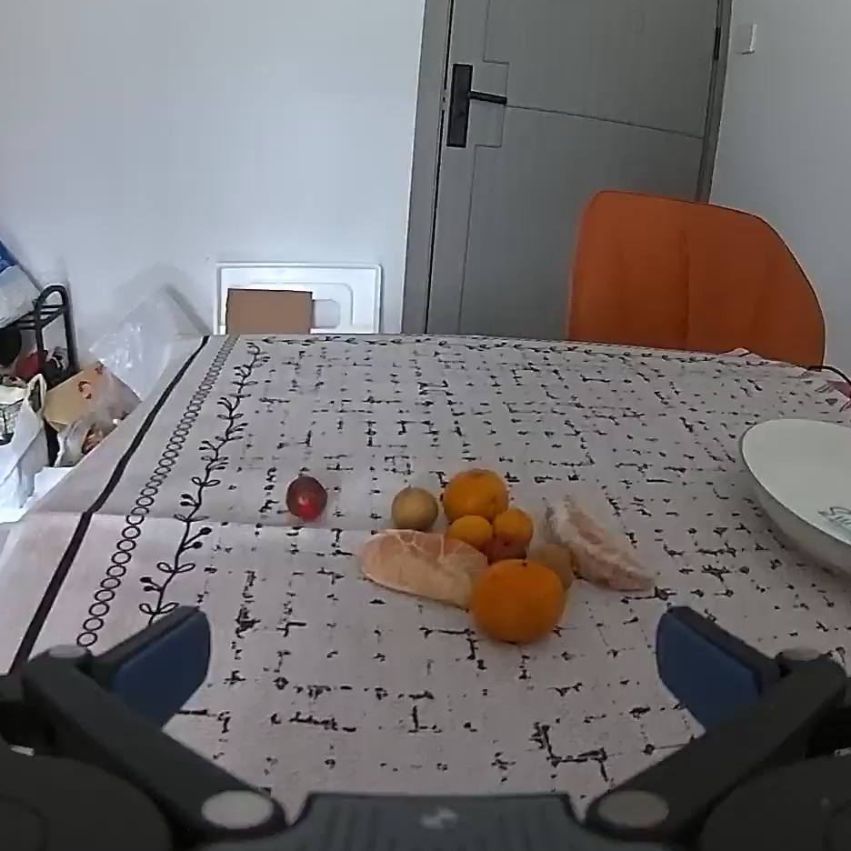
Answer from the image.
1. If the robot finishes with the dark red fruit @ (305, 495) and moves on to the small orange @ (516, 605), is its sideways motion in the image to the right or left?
Right.
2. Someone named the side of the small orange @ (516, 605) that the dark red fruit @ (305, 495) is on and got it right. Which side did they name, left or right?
Left.
